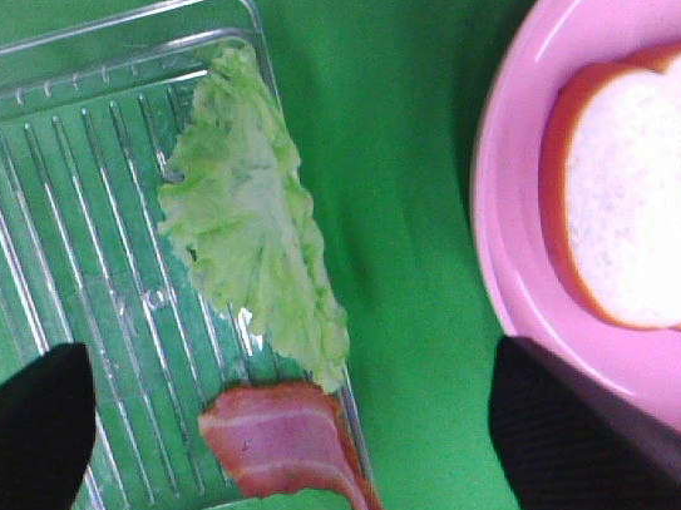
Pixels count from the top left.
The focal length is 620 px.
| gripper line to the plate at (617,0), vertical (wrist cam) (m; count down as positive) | -0.067 |
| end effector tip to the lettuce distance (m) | 0.115 |
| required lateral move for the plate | right |
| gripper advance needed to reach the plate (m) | 0.123 |
